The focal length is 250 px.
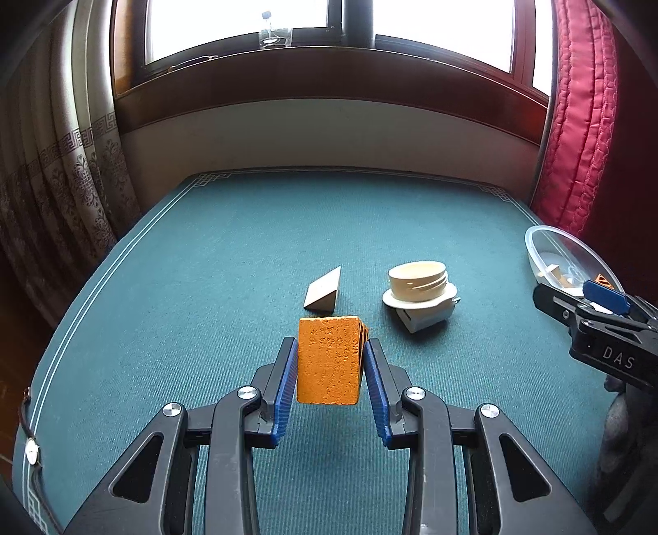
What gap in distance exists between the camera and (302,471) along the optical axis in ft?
0.401

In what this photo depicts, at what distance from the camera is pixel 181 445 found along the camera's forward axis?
5.2 centimetres

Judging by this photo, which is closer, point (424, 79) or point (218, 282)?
point (218, 282)

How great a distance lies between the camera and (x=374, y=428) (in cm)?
14.4

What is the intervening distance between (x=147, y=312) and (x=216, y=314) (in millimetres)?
83

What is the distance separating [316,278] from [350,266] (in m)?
0.040

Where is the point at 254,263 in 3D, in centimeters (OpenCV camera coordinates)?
(-8.1, -1.7, 26.6)

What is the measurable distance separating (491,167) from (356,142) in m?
0.337

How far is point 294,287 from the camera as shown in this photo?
0.241 m

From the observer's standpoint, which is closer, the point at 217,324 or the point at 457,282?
the point at 217,324

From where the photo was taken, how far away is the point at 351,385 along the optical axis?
0.110 meters

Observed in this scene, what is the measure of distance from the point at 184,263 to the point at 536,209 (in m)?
0.665

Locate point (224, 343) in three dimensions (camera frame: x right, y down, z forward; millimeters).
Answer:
(-86, 53, 190)

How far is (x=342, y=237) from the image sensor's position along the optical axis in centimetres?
30.5

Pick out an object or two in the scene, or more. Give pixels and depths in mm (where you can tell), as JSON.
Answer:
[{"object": "bowl", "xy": [535, 243]}, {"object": "plain wooden wedge", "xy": [324, 294], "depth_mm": 207}, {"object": "cream threaded fitting", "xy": [418, 288], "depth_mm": 189}, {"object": "orange wooden block", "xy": [328, 364], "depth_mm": 115}]

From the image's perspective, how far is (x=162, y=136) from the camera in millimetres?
434

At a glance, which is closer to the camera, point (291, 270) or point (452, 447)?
point (452, 447)

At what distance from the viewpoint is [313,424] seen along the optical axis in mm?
146
